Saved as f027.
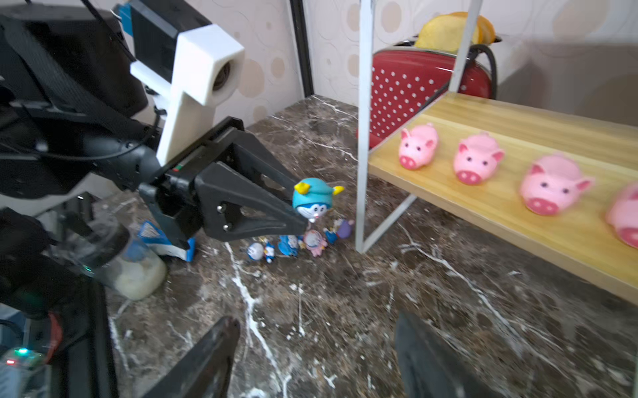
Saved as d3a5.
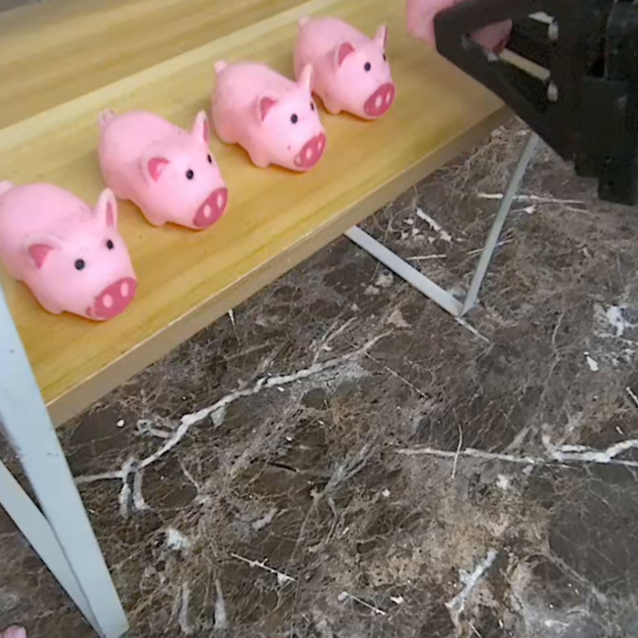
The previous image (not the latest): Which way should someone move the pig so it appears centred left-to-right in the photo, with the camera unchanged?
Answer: Left
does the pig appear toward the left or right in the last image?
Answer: Left
